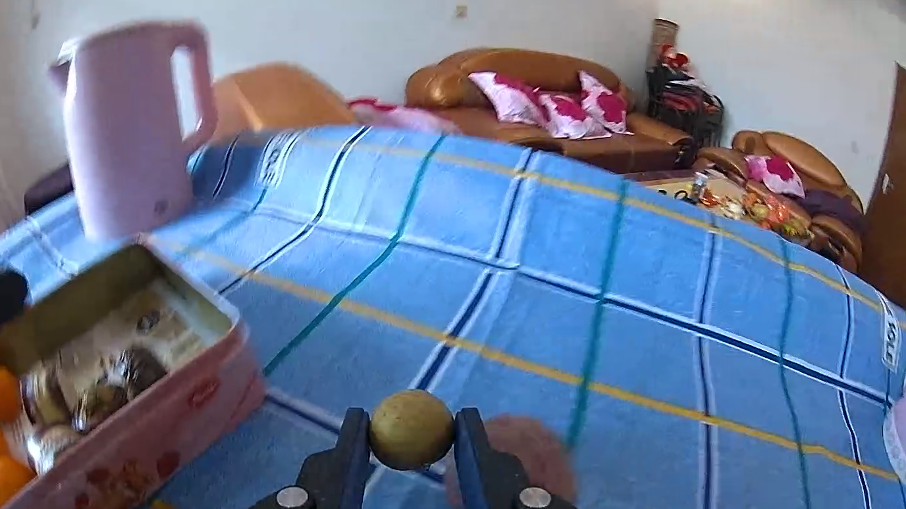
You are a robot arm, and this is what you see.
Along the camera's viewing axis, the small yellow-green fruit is 108 millimeters out.
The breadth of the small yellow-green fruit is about 23 millimeters.
